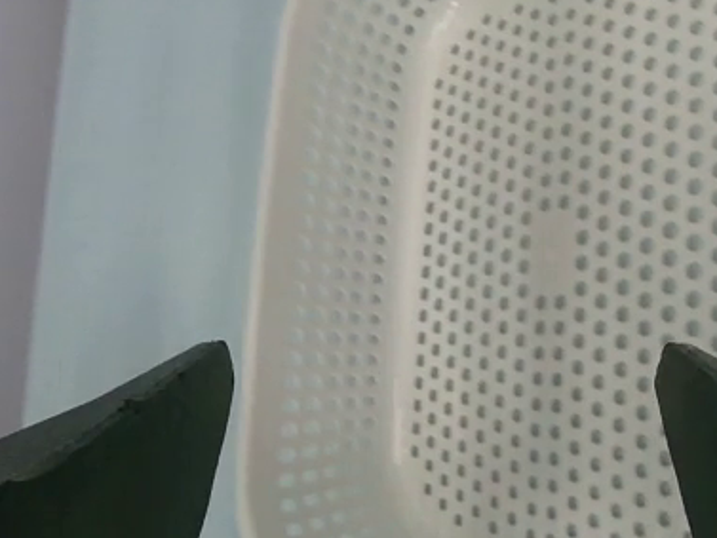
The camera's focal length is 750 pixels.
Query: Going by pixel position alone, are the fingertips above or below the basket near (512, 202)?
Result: below
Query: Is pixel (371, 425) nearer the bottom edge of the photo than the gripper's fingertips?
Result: yes
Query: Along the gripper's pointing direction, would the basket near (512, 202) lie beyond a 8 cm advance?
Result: yes
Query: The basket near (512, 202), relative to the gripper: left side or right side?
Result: right
